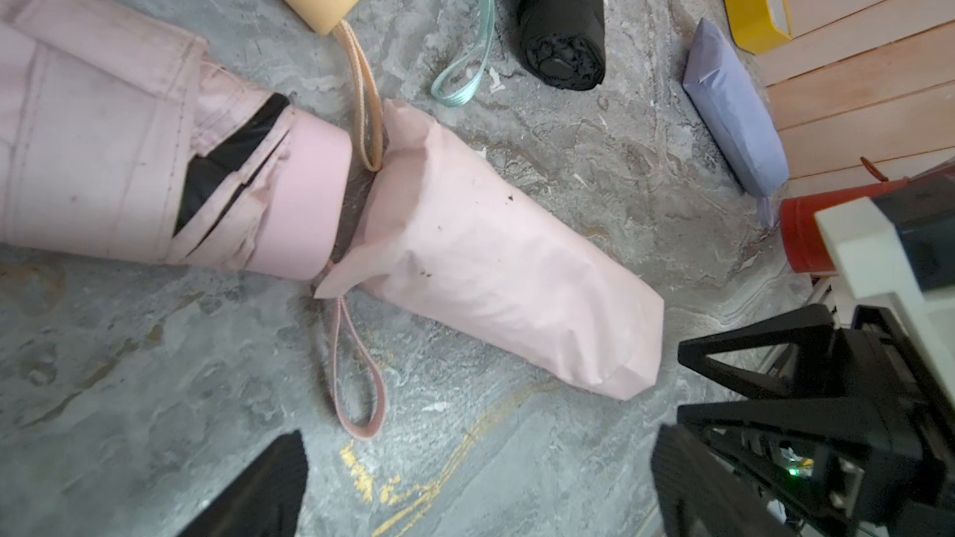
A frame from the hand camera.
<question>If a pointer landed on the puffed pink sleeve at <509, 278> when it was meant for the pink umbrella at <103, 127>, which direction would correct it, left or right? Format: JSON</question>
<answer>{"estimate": "left"}</answer>
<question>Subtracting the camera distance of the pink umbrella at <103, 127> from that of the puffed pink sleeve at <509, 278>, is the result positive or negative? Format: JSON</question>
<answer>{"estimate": "positive"}</answer>
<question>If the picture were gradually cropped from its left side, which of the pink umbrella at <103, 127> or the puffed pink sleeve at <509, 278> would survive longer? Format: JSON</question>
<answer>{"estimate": "the puffed pink sleeve"}</answer>
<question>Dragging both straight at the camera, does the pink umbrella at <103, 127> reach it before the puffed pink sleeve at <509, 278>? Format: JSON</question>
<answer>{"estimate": "yes"}</answer>
